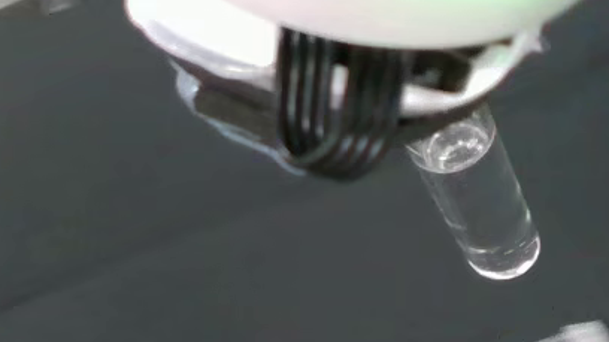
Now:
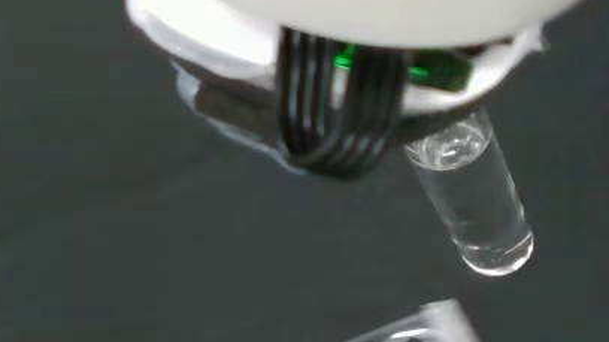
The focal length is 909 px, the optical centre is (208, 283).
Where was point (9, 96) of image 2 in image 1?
[135, 120]
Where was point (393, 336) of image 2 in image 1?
out of view
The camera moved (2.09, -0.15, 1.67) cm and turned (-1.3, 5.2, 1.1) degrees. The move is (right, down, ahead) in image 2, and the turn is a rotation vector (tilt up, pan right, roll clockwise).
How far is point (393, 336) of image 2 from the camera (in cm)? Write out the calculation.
In image 1: out of view, so can't triangulate
Depth by eye ≈ 34.1 cm
